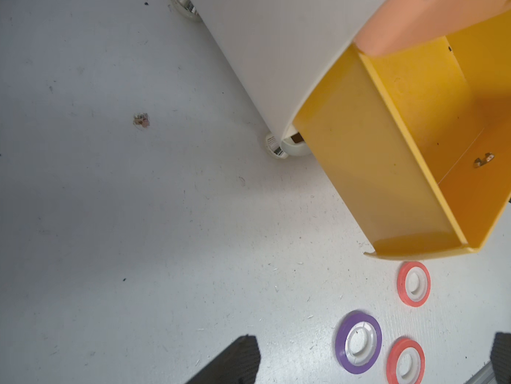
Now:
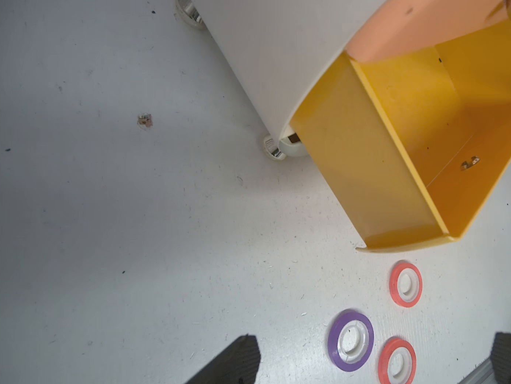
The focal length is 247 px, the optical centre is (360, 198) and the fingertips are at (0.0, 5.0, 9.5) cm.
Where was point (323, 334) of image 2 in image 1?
[330, 336]
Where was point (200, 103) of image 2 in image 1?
[199, 100]
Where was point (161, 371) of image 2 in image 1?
[166, 380]
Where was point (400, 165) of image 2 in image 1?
[413, 167]
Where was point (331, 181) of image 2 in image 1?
[336, 182]
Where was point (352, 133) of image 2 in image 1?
[361, 135]
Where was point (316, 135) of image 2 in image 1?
[320, 135]
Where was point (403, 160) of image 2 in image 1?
[417, 161]
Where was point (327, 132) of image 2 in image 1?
[333, 131]
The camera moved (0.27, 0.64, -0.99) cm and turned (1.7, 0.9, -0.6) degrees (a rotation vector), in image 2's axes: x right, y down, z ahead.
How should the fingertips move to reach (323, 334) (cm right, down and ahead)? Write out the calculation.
Same point in image 1: (330, 336)
Lens distortion: small
Without the rotation = (330, 336) rotated by (-1.7, -0.9, 0.6) degrees = (324, 346)
Parallax in y = 346 - 334 = 12 px
Pixels from centre = 346 - 198 = 148 px
Depth = (focal length * move down - pixels from centre * move ahead) / parallax = (247 * 0.64 - 148 * (-0.99)) / 12 = (158.08 - (-146.52)) / 12 = 304.6 / 12 = 25.4 cm
Right of the camera: about -3.9 cm
Down from the camera: about 13.0 cm
From the fingertips = (right, down, depth) - fingertips = (-3.9, 13.0, 25.4) - (0.0, 5.0, 9.5) = (-3.9, 8.0, 15.9) cm
Would the fingertips close on that exact spot? no
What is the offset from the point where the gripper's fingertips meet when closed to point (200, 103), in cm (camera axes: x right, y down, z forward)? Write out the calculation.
Same point in image 1: (199, 100)
Lens distortion: small
Without the rotation = (199, 100) rotated by (-1.7, -0.9, 0.6) degrees = (196, 106)
Parallax in x = 196 - 200 = -4 px, too small to triangulate
Estimated depth: about 22.0 cm
Right of the camera: about -14.3 cm
Down from the camera: about -8.0 cm
From the fingertips = (right, down, depth) - fingertips = (-14.3, -8.0, 22.0) - (0.0, 5.0, 9.5) = (-14.3, -13.0, 12.5) cm
Would the fingertips close on that exact spot? no
